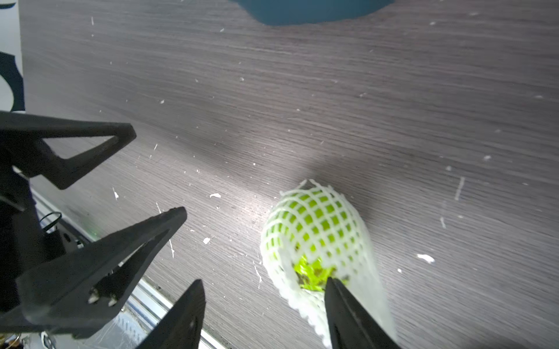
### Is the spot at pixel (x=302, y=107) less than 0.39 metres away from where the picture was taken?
yes

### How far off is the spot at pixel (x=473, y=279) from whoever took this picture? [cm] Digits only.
14.6

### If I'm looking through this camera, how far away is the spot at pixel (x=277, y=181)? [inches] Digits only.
8.0

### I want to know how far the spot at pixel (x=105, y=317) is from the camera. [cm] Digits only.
11.9

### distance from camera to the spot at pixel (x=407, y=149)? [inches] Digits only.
6.0

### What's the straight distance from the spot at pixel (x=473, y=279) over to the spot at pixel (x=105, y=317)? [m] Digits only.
0.255

